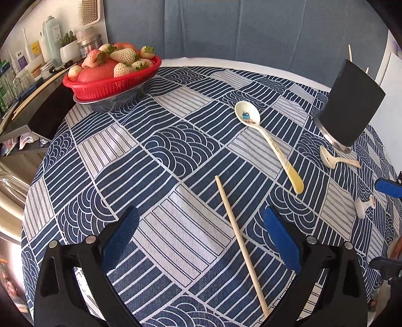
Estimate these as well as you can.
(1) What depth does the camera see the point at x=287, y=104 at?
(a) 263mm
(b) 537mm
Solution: a
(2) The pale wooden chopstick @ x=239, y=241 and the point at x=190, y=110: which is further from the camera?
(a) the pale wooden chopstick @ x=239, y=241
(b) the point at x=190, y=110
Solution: b
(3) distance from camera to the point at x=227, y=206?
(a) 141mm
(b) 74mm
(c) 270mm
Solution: a
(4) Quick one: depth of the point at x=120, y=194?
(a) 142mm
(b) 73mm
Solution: a
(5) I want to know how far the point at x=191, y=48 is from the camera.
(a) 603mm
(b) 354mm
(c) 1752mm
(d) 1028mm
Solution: b
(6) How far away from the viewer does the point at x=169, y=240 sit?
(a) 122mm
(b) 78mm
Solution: a
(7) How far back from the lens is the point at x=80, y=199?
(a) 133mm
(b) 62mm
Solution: a
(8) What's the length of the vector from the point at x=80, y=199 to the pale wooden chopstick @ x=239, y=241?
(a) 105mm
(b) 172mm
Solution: b
